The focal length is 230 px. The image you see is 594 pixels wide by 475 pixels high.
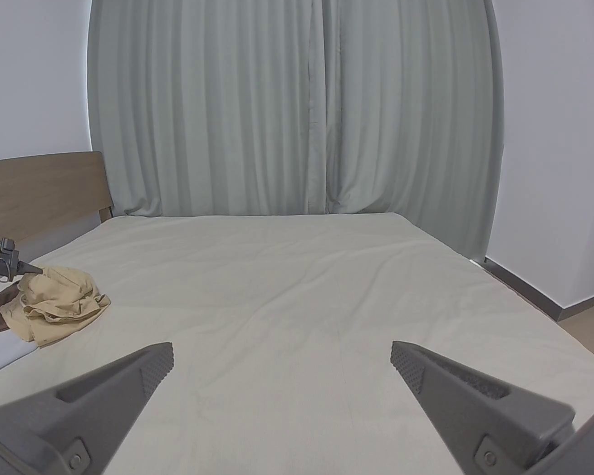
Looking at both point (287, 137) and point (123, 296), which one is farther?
point (287, 137)

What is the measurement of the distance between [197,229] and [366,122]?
3.737 ft

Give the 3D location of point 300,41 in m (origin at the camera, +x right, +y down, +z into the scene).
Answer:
(0.035, -1.134, 1.116)

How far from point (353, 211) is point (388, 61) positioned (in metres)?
0.948

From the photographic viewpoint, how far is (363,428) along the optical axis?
0.962ft

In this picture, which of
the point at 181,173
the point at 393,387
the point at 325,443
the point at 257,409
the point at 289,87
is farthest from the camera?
the point at 181,173

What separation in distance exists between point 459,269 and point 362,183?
804 millimetres

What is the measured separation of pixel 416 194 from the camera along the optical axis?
4.769ft

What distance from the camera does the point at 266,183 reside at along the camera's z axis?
143.3cm

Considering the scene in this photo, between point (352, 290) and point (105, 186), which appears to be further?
point (105, 186)

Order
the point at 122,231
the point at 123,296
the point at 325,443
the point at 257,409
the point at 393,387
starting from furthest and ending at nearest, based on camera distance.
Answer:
the point at 122,231 → the point at 123,296 → the point at 393,387 → the point at 257,409 → the point at 325,443

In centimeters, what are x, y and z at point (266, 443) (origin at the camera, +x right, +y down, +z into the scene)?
(-3.9, 29.8, 27.5)

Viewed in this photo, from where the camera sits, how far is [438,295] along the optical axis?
62.3cm

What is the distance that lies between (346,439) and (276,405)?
0.122m

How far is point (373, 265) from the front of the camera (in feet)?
2.665

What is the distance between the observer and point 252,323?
1.718 ft

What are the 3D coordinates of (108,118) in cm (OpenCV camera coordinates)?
(-120.6, -76.3, 113.0)

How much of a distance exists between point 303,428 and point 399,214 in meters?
1.438

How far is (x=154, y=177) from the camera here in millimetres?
1373

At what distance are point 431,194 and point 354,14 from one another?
1225mm

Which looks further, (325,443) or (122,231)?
(122,231)

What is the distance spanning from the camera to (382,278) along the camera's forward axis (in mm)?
726

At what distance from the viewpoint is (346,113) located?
1.274 metres
